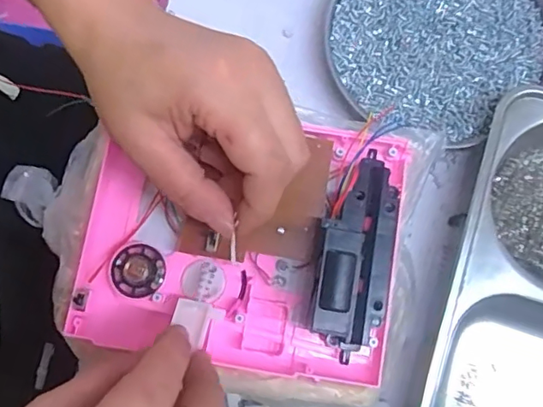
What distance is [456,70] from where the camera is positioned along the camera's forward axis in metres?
0.335

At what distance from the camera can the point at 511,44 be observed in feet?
1.095

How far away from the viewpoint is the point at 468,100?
1.073ft

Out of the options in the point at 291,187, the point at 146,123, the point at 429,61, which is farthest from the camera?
the point at 429,61

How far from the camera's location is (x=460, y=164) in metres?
0.335

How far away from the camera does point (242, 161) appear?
0.228 m

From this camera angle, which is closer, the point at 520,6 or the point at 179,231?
the point at 179,231

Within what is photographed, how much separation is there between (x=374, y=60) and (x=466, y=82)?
57mm

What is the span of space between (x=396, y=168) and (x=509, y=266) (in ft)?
0.267

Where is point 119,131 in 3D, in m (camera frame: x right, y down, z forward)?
(-0.068, -0.033, 0.244)

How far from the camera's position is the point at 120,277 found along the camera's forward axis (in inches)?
11.37

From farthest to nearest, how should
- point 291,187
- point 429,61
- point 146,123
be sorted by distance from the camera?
point 429,61 > point 291,187 > point 146,123

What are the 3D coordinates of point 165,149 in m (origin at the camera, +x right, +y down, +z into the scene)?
(-0.047, -0.024, 0.242)

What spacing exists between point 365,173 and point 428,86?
8.8cm

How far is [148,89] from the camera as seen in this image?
229 mm

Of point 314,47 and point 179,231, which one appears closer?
point 179,231

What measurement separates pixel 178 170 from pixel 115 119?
0.119 ft

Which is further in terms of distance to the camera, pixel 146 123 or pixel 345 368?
pixel 345 368

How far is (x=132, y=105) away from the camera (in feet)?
0.773

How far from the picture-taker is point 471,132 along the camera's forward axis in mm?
321

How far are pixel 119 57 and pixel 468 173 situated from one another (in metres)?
0.216

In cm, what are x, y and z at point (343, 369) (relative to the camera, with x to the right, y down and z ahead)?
(3.8, 8.7, 28.4)

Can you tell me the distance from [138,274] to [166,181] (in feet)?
0.222
